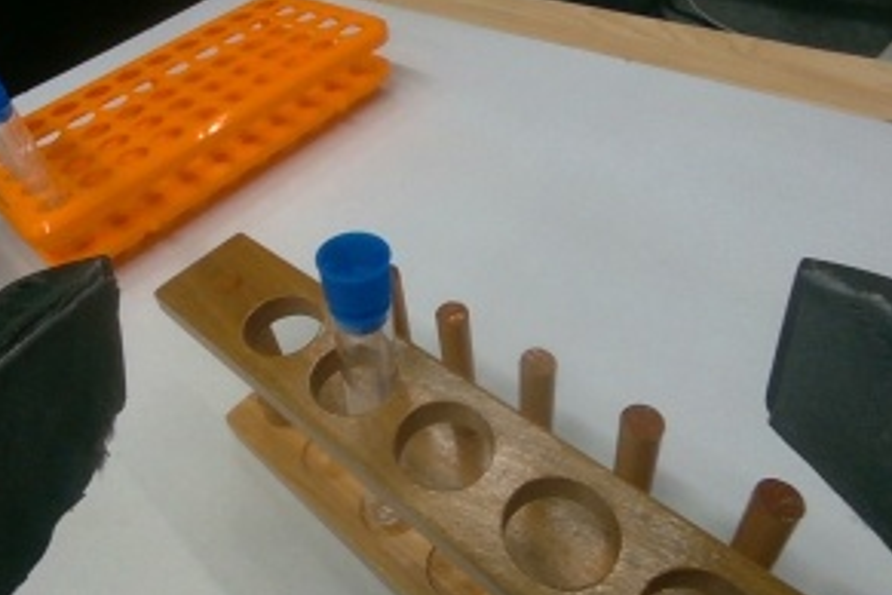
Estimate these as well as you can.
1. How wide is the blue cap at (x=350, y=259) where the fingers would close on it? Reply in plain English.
Roughly 14 millimetres.
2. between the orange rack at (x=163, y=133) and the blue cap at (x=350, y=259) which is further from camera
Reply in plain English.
I'd go with the orange rack.
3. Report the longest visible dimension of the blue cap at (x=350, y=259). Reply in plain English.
Around 21 millimetres, longest side.
